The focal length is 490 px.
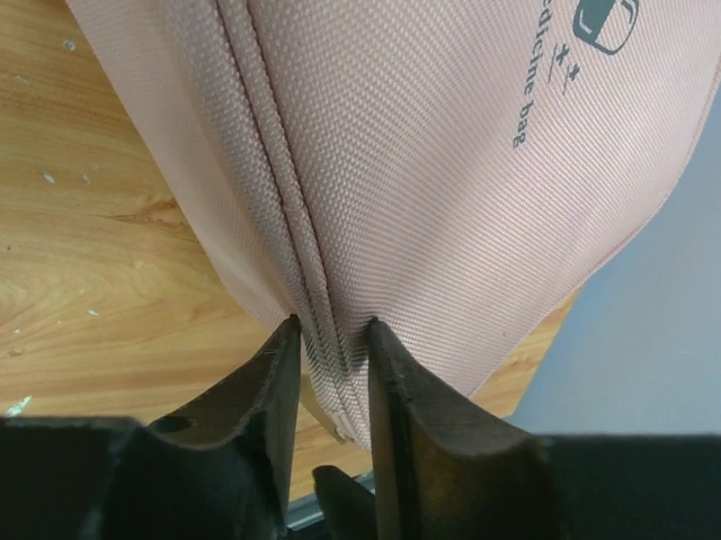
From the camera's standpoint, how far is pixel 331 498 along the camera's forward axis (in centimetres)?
21.3

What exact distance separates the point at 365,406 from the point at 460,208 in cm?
6.9

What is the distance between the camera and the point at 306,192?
110 mm

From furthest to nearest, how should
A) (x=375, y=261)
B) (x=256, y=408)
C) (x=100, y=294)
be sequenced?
(x=100, y=294) → (x=375, y=261) → (x=256, y=408)

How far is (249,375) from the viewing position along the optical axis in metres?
0.098

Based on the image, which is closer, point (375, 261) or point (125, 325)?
point (375, 261)

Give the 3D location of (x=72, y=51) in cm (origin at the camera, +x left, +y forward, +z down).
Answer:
(8.4, 13.8, -6.4)

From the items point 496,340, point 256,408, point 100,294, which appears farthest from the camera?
point 496,340

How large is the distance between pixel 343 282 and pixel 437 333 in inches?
2.24

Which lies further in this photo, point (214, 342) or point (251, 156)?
point (214, 342)

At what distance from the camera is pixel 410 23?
0.109m

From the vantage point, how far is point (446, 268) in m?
0.158

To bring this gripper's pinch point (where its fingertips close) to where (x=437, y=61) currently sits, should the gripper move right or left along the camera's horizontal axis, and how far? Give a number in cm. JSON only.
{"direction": "right", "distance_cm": 2.7}

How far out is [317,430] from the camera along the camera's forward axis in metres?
0.324

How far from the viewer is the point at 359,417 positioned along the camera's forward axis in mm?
156

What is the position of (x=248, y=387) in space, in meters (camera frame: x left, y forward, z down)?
(0.021, 0.091, 0.022)

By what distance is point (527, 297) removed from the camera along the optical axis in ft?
0.686

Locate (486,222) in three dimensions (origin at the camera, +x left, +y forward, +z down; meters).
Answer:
(-0.041, 0.163, -0.016)

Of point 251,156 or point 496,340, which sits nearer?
point 251,156

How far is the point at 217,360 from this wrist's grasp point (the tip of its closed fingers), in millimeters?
107

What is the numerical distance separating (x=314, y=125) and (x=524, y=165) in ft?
0.291

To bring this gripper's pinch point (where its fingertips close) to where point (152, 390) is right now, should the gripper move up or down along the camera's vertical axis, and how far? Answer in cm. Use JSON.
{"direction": "down", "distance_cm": 3.6}

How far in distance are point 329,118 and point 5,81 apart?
0.098m

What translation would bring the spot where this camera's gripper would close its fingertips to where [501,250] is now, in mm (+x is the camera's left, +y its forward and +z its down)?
(-59, 27, -26)

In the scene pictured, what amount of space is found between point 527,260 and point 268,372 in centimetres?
12.7

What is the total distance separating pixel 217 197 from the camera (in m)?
0.123

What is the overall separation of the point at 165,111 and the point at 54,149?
0.057 metres
